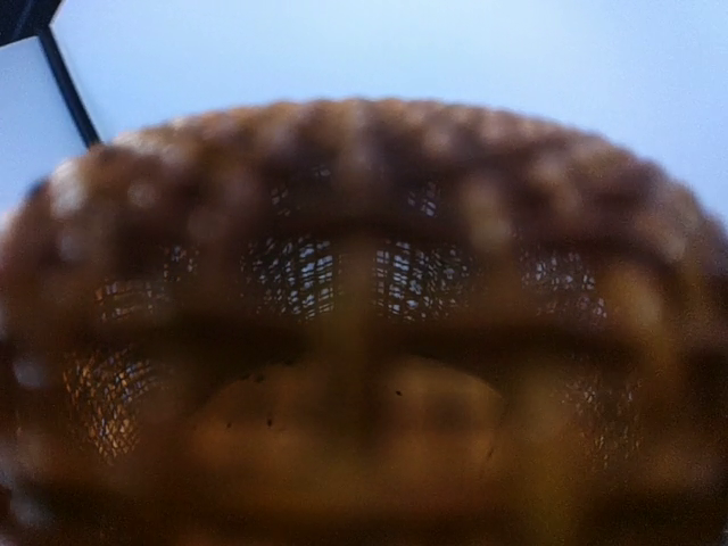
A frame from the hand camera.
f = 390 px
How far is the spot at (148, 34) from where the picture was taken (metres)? Maybe 0.538 m.
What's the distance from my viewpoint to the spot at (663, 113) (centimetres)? Its depth is about 31.2 cm.
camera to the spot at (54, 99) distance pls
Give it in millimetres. Looks like 628 mm.
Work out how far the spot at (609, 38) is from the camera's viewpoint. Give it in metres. Roughly 0.300 m from the viewpoint.
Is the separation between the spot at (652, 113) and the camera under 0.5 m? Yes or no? Yes.
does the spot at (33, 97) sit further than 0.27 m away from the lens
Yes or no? Yes.
